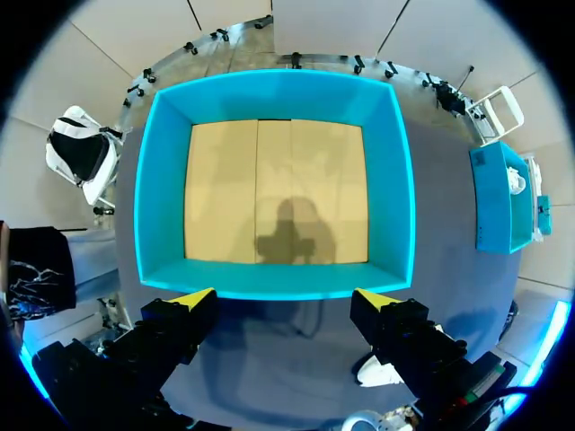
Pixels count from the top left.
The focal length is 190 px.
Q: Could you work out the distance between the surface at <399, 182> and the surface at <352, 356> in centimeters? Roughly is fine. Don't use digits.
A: Thirty-nine centimetres.
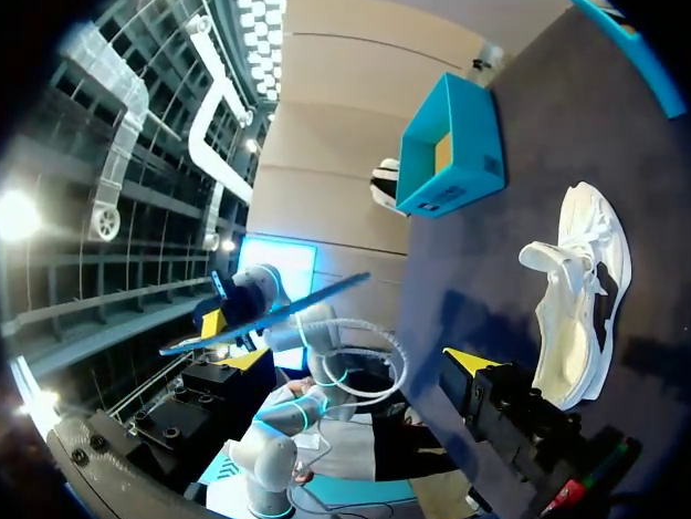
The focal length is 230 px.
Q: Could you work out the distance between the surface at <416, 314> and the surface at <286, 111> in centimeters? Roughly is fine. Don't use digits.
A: Two hundred twenty-five centimetres.
